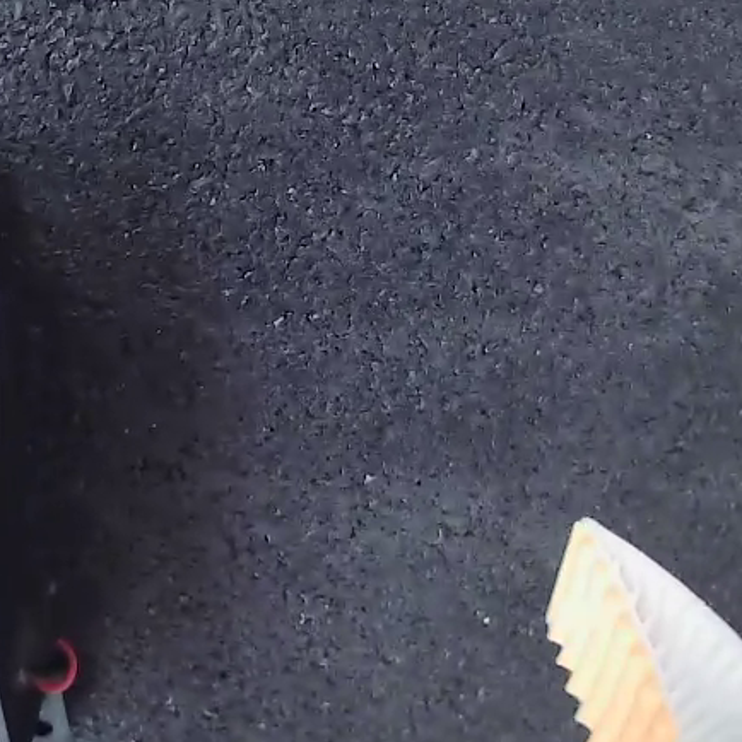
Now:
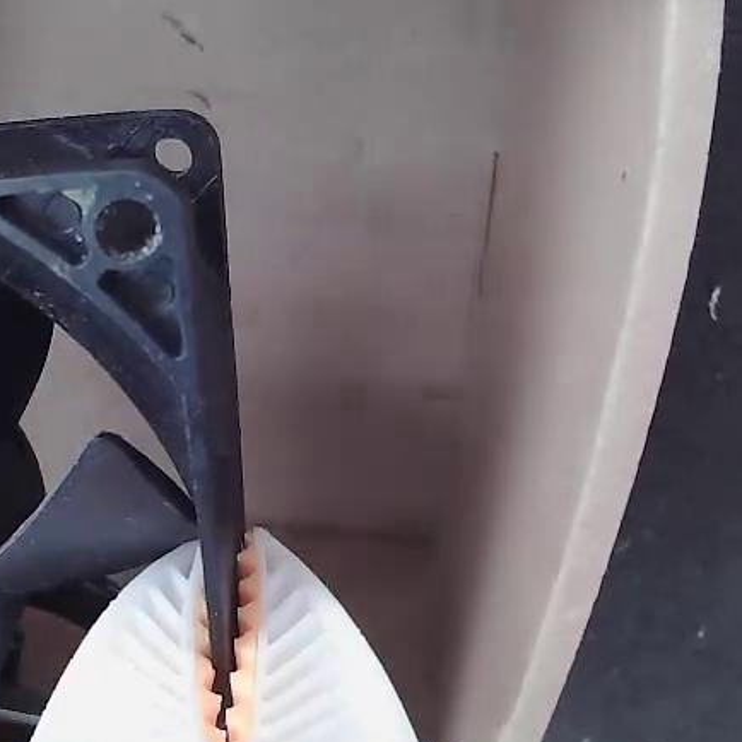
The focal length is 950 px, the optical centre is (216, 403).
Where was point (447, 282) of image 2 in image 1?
out of view
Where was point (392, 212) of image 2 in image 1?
out of view
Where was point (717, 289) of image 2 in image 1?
out of view
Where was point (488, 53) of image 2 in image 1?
out of view
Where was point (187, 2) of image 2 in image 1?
out of view
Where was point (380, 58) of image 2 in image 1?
out of view
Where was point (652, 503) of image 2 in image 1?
out of view
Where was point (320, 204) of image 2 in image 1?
out of view
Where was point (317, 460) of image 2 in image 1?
out of view
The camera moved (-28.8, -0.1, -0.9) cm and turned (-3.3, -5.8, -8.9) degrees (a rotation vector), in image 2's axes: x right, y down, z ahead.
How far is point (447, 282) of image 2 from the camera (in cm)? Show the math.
Same point in image 1: out of view, so can't triangulate
Estimated depth ≈ 17.2 cm
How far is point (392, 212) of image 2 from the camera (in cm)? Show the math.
Same point in image 1: out of view, so can't triangulate
Estimated depth ≈ 16.8 cm
